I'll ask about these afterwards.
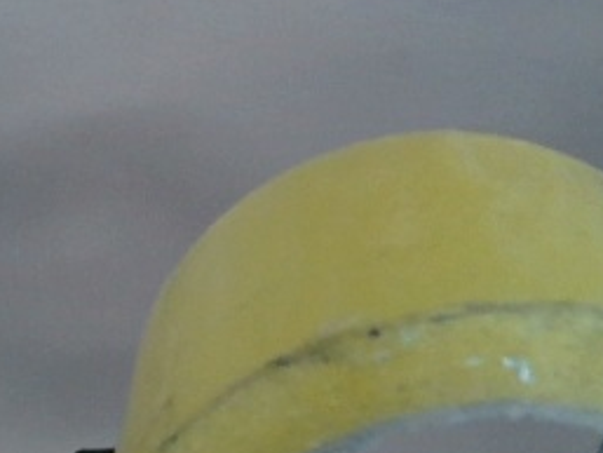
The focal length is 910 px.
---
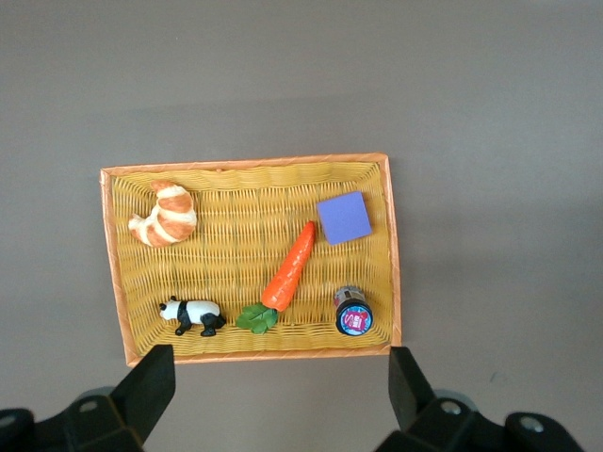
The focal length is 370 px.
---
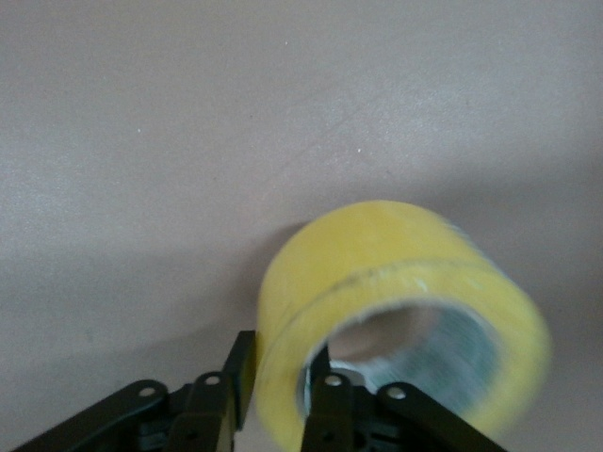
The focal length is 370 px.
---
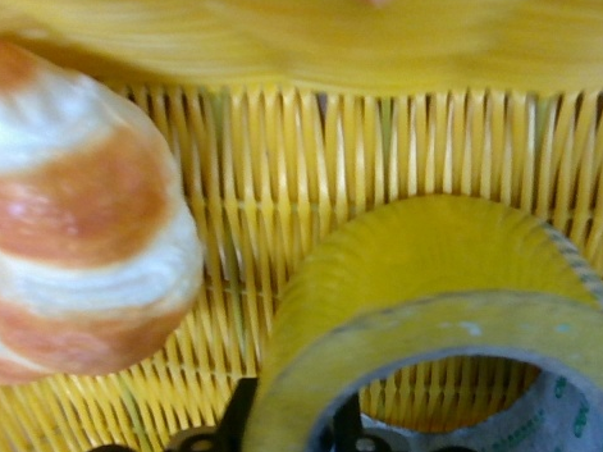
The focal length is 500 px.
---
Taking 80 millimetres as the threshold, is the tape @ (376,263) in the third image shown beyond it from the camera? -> Yep.
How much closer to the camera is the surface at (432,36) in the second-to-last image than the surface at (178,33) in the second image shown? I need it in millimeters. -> 326
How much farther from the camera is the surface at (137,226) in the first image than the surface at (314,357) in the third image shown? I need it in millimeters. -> 201
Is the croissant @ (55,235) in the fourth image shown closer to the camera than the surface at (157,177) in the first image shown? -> Yep.
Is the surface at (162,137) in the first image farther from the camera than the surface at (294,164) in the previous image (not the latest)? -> Yep.
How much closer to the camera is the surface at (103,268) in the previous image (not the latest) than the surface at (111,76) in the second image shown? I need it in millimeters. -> 351
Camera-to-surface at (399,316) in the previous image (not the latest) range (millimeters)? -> 203
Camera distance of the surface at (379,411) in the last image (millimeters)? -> 180
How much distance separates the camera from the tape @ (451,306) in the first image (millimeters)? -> 119
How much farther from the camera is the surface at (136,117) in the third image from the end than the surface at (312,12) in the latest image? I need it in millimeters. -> 458
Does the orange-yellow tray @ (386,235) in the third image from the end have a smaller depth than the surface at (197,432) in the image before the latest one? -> Nope.
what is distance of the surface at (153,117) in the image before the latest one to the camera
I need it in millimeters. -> 187
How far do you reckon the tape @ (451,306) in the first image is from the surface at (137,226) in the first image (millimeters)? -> 234
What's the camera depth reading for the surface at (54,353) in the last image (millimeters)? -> 119
